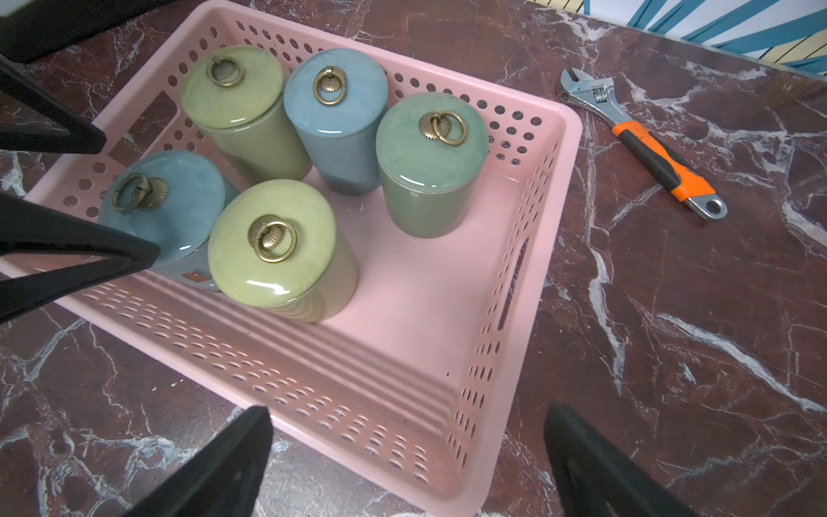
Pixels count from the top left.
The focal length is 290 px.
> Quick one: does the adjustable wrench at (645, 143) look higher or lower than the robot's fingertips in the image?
higher
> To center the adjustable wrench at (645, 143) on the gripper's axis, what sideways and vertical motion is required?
right: 23.4 cm / up: 5.1 cm
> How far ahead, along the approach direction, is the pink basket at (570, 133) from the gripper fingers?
about 16.0 cm
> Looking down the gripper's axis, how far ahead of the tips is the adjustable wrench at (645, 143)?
about 24.2 cm
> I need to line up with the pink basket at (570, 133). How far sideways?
right: 11.6 cm
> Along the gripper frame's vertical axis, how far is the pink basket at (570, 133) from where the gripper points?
up: 6.7 cm
